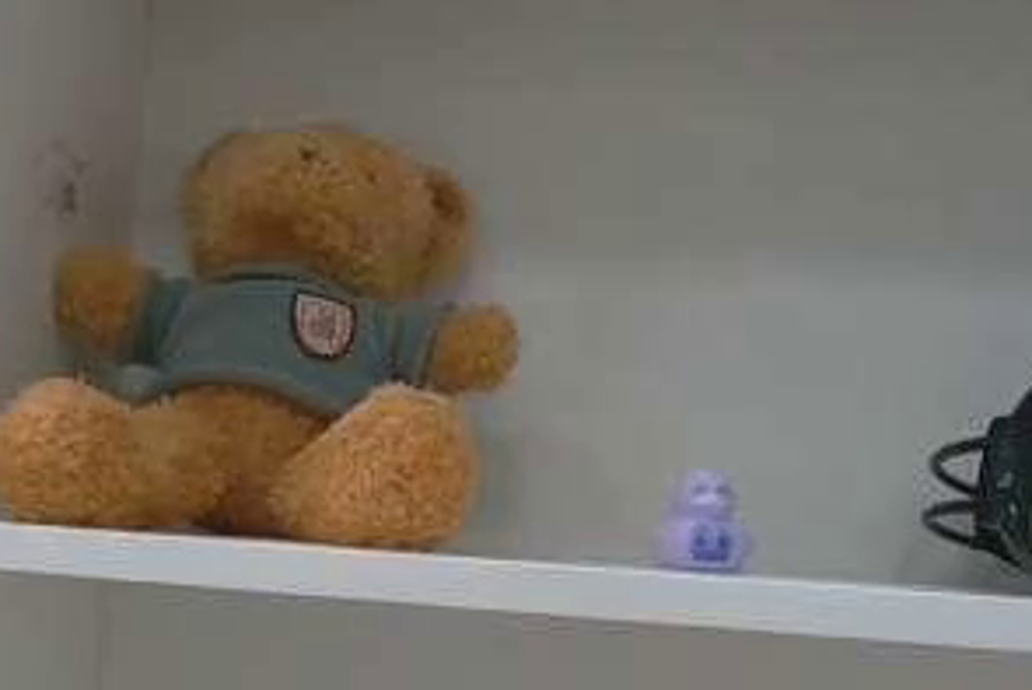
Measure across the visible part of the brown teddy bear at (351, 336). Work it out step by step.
Actual span ≈ 22.2 cm
Opposite edges: (56, 314), (517, 349)
Span in pixels = √((517 - 56)² + (349 - 314)²) = 462 px
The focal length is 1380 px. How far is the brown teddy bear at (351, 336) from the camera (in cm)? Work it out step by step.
Distance = focal length × actual span / span in pixels = 1380 × 22.2 / 462 = 66.3 cm
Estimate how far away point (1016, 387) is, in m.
0.687
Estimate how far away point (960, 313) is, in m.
0.693
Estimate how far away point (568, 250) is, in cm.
72.6
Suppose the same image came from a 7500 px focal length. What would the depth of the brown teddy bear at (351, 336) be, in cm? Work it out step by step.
Distance = focal length × actual span / span in pixels = 7500 × 22.2 / 462 = 360.4 cm
